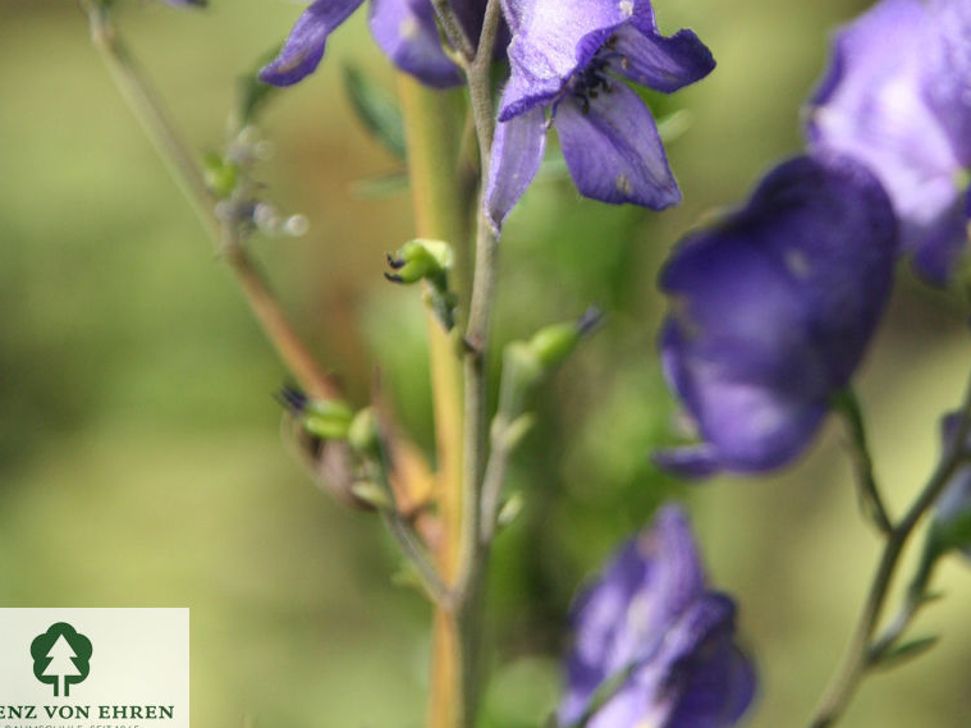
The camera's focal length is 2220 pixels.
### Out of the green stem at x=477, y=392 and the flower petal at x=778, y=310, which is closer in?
the green stem

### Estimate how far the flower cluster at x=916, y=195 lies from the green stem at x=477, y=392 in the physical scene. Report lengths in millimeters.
63 millimeters

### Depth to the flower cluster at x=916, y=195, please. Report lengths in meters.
0.240 meters

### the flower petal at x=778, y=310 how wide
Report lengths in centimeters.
2.3 centimeters

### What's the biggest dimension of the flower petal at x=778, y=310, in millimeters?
36 millimeters

